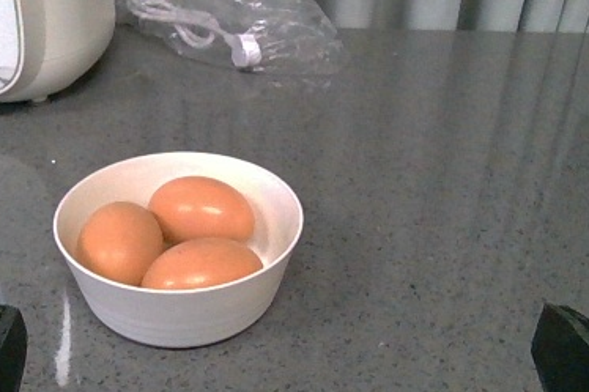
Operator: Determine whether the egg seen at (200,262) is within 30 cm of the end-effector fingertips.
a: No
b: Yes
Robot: b
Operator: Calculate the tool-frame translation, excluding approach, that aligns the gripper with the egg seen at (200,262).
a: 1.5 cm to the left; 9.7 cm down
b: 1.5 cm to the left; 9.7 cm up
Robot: a
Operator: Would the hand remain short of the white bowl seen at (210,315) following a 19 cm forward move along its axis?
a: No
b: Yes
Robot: a
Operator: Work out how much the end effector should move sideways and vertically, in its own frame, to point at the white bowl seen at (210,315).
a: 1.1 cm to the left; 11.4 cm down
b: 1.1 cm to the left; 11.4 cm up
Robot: a
